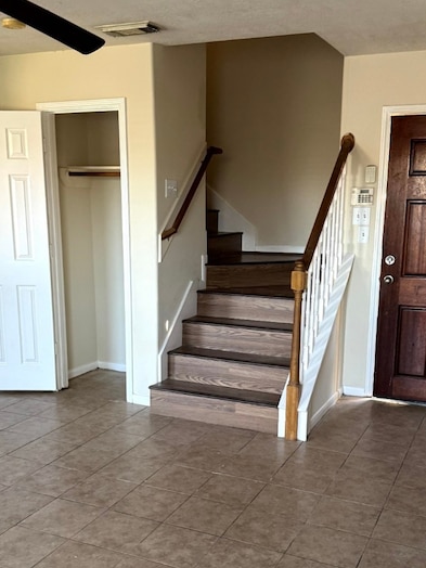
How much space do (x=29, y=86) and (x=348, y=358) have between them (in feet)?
10.0

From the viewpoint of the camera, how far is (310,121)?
5.66 meters

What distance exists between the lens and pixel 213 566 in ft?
8.07

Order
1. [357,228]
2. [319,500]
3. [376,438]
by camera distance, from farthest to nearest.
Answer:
[357,228], [376,438], [319,500]

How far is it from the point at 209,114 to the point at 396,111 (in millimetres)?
2190

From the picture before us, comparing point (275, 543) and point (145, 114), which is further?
point (145, 114)

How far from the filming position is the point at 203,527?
9.08 ft

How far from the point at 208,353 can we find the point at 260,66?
2823mm

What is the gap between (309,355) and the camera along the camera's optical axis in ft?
13.2

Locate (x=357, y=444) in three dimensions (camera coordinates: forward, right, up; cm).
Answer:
(374, 87, -97)

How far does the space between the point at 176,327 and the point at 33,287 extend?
3.65ft

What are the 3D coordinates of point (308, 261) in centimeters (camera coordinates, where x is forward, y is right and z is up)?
(377, 57, 13)

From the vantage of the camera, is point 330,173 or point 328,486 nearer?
point 328,486

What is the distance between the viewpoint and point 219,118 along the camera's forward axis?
605 cm

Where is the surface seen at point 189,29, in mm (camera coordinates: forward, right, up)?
(3905, -142, 1505)

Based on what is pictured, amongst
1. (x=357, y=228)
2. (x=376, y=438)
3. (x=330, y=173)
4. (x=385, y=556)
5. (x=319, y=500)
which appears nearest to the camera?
(x=385, y=556)

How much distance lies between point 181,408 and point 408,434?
149 cm

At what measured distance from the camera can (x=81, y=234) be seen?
523 cm

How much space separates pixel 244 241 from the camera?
599cm

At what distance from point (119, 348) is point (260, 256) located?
4.90 ft

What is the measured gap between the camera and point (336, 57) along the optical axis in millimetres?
5562

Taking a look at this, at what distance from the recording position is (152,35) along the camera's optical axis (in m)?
4.05

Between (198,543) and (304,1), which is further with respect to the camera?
(304,1)
